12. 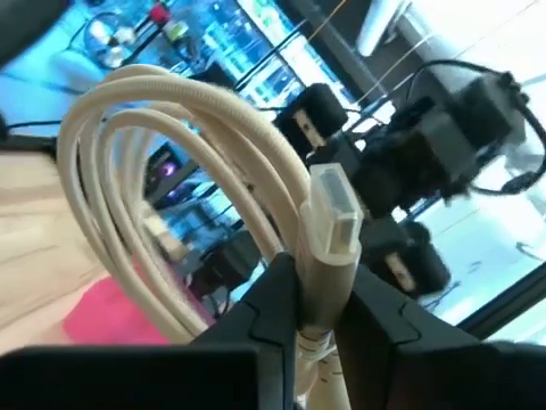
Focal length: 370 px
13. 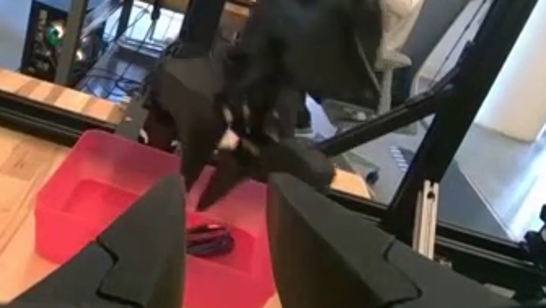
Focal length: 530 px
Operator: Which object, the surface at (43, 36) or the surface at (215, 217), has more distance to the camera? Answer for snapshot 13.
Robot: The surface at (43, 36)
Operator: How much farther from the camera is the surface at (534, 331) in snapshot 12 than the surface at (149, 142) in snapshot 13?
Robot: 307.4 cm
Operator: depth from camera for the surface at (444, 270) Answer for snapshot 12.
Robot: Approx. 28.1 cm
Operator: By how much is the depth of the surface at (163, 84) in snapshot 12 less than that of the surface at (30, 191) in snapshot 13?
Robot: 48.4 cm
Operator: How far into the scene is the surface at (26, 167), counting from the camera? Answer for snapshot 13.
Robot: Approx. 63.3 cm
